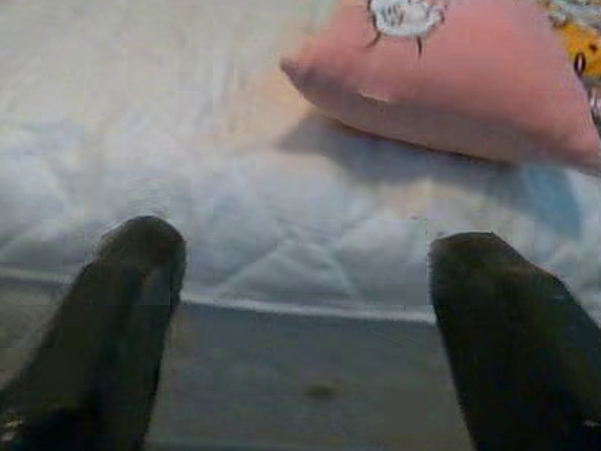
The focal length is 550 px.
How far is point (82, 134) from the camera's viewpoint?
1.588 feet

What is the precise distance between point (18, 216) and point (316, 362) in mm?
285

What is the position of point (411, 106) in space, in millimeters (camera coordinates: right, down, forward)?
(91, -97, 449)

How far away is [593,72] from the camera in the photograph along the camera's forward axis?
27.02 inches

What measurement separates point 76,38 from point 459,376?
2.351ft

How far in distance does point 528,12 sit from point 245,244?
327mm

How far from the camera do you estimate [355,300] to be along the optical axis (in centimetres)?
46.2

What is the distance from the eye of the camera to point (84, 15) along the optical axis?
760 millimetres

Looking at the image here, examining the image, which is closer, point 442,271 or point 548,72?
point 442,271

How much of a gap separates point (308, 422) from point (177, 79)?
389 mm

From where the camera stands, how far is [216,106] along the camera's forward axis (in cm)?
55.1

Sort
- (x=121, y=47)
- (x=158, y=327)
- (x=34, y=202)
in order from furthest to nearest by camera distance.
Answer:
(x=121, y=47)
(x=34, y=202)
(x=158, y=327)

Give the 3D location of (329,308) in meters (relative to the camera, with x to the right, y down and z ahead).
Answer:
(0.024, 0.070, 0.463)

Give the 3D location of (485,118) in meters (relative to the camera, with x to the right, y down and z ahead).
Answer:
(0.149, -0.086, 0.447)

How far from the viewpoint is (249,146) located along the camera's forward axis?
1.637 ft

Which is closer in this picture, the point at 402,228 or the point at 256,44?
the point at 402,228

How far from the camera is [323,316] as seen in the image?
0.466 metres

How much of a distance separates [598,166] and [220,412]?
1.322 ft

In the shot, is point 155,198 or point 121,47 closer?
point 155,198

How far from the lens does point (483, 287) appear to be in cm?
8.4

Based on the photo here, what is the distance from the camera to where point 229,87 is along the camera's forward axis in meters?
0.589

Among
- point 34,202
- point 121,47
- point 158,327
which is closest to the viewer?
point 158,327

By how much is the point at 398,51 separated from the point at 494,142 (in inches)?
4.35
